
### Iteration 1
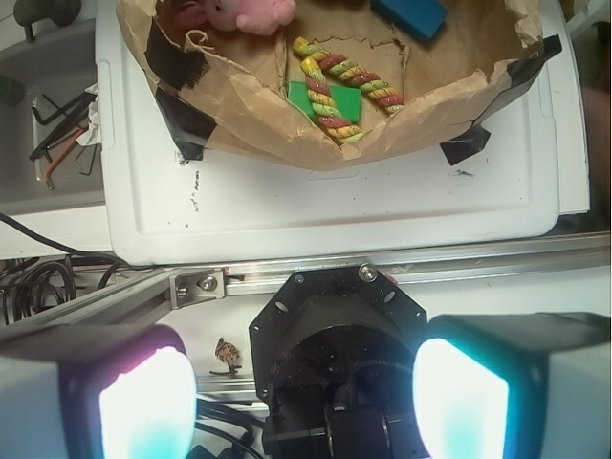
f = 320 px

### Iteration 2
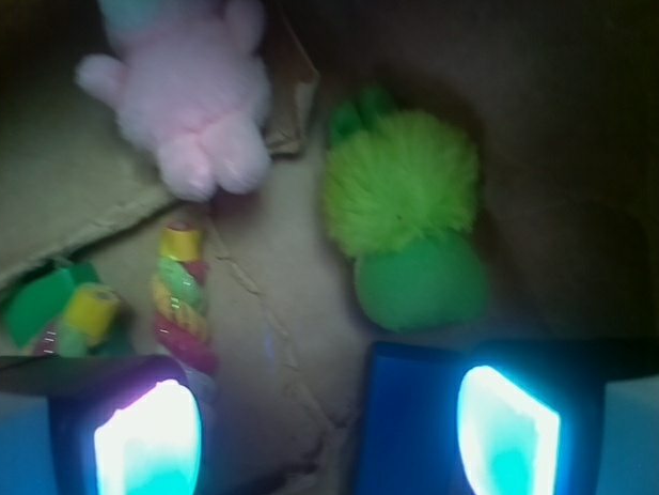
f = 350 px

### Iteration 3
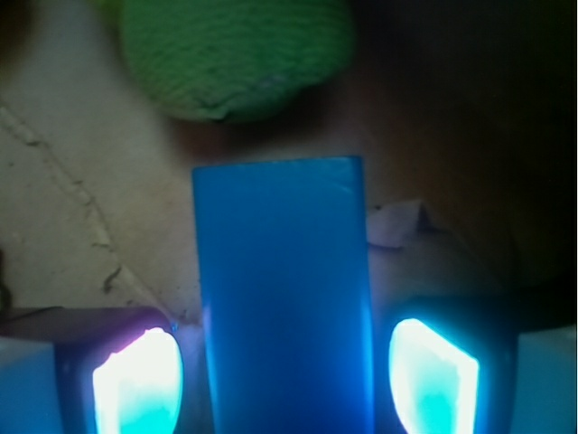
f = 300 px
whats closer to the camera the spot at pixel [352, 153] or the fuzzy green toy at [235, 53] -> fuzzy green toy at [235, 53]
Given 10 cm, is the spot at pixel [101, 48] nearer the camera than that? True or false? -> True.
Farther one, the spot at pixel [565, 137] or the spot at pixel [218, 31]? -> spot at pixel [565, 137]
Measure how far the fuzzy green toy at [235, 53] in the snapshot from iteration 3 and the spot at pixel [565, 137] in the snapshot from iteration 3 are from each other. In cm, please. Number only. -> 8.9
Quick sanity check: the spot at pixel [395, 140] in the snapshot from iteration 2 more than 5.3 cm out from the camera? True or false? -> True.
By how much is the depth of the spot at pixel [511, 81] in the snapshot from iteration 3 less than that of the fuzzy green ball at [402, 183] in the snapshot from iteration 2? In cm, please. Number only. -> 3.0
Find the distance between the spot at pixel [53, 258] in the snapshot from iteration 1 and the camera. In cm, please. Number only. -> 34.4
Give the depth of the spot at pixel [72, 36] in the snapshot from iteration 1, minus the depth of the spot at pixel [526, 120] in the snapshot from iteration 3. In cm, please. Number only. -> 26.0
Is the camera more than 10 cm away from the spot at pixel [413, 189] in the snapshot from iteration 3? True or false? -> False.
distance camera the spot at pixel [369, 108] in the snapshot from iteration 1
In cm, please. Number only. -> 29.0
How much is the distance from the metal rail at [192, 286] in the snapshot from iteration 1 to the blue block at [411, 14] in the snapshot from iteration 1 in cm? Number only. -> 31.5
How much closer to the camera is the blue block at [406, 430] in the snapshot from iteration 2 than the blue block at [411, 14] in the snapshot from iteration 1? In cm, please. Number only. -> 15.2
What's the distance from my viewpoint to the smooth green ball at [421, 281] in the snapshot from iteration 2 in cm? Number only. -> 10.4
